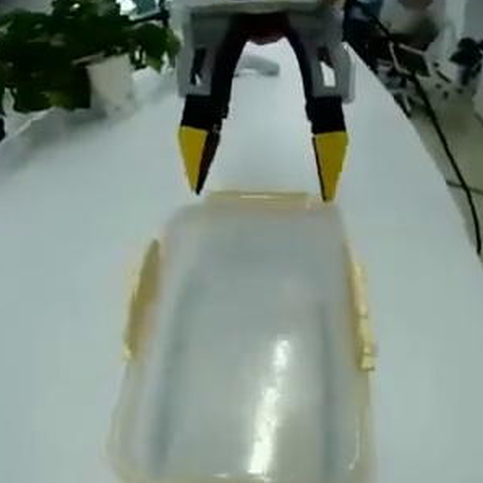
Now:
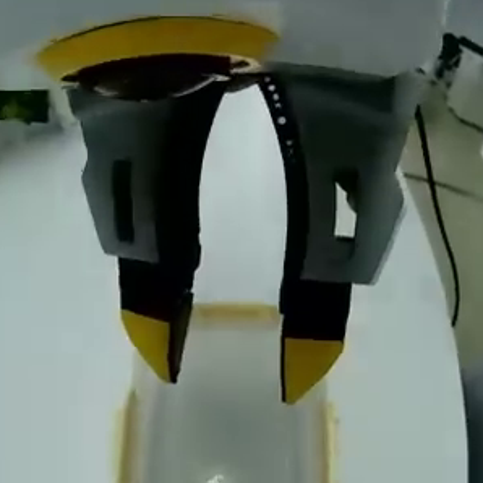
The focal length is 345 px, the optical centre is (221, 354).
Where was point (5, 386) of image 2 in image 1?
[34, 309]
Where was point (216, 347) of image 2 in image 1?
[243, 264]
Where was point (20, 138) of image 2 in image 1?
[61, 129]
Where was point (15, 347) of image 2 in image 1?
[48, 277]
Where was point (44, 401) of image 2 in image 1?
[70, 317]
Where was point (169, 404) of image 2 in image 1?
[194, 312]
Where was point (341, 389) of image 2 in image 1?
[370, 301]
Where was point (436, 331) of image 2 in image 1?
[463, 260]
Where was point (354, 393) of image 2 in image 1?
[384, 304]
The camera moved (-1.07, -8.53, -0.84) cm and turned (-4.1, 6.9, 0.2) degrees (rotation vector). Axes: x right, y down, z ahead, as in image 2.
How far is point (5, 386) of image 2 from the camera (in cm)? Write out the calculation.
Match in image 1: (34, 309)
Lens distortion: too large to triangulate
Estimated depth ~ 25.6 cm
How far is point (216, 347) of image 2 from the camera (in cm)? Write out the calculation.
Match in image 1: (243, 264)
Lens distortion: small
With the camera's turn undone = (243, 264) rotated by (4.1, -6.9, -0.2) degrees = (201, 237)
Shift in y = 237 - 347 = -110 px
Pixels from centre = 237 - 354 = -117 px
Depth = (focal length * move down - pixels from centre * move ahead) / shift = (345 * (-8.53) - (-117) * (-0.84)) / (-110) = (-2942.85 - 98.28) / (-110) = -3041.13 / (-110) = 27.6 cm
